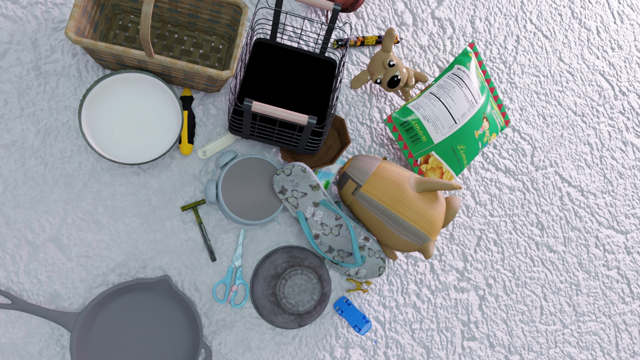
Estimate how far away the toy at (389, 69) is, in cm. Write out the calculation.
Opposite edges: (392, 27), (350, 88)
Physical size: about 13.8 cm
Size in the image = sqrt((392 - 350)^2 + (88 - 27)^2) = 74 px
Focal length: about 460 px
Distance from the camera = focal length * physical size / size in the image = 460 * 13.8 / 74 = 85.8 cm
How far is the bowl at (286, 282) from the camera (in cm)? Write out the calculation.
Opposite edges: (290, 245), (290, 329)
Physical size: about 14.2 cm
Size in the image = 329 - 245 = 84 px
Distance from the camera = focal length * physical size / size in the image = 460 * 14.2 / 84 = 77.8 cm
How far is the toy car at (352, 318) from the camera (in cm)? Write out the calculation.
Opposite edges: (337, 300), (368, 331)
Physical size: about 8.0 cm
Size in the image = sqrt((368 - 337)^2 + (331 - 300)^2) = 44 px
Distance from the camera = focal length * physical size / size in the image = 460 * 8.0 / 44 = 83.6 cm
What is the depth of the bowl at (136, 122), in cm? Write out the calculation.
Opposite edges: (78, 116), (182, 116)
Physical size: about 16.9 cm
Size in the image = 182 - 78 = 104 px
Distance from the camera = focal length * physical size / size in the image = 460 * 16.9 / 104 = 74.7 cm
